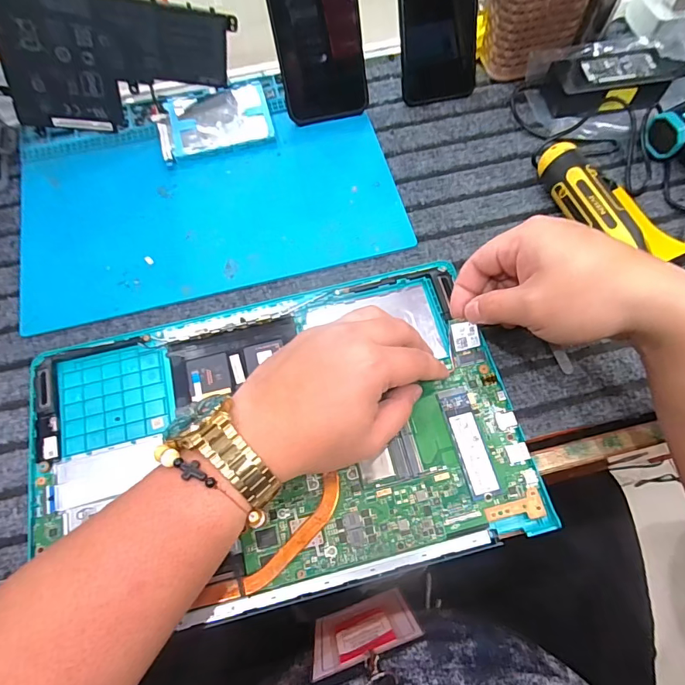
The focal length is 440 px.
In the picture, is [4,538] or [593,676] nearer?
[4,538]

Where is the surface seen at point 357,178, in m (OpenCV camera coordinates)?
(0.016, -0.155, 0.443)

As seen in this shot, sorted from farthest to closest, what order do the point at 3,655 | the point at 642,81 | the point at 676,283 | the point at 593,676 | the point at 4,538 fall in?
the point at 642,81, the point at 593,676, the point at 4,538, the point at 676,283, the point at 3,655

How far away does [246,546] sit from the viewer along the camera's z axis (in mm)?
296

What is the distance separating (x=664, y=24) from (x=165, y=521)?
0.67 m

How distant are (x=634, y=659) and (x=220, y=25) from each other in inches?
28.94

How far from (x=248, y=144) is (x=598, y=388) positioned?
39.6cm

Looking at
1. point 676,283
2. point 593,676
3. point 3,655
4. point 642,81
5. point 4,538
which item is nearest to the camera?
point 3,655

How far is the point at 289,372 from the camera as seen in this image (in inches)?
10.52

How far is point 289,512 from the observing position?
304mm

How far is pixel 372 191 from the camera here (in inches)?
17.12

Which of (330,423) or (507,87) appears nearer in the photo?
(330,423)

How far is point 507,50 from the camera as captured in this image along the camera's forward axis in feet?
1.55

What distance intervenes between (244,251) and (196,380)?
0.13m

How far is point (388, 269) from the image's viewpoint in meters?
0.40

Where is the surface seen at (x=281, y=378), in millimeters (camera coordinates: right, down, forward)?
(-37, 23, 267)

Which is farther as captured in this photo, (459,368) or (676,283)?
(459,368)

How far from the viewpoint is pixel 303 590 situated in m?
0.28

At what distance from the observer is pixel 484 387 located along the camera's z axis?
0.34 metres

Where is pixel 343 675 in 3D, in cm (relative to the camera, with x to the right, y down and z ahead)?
(0.1, 26.0, 32.1)

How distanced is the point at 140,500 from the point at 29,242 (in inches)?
12.51

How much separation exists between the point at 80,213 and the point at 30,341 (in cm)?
13.2

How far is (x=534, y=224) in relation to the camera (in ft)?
0.98
